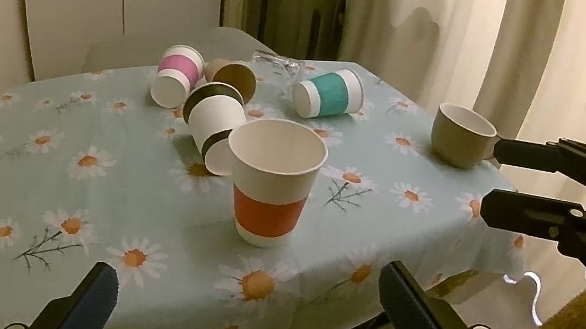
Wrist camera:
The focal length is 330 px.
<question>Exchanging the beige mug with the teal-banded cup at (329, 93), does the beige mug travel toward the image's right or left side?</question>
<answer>left</answer>
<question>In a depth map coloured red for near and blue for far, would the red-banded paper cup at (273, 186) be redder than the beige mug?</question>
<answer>yes</answer>
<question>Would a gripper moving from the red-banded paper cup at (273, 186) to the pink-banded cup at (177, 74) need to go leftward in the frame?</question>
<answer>yes</answer>
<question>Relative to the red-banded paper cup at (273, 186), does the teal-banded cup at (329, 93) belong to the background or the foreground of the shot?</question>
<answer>the background</answer>
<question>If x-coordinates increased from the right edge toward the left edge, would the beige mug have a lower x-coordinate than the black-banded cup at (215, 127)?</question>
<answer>yes</answer>
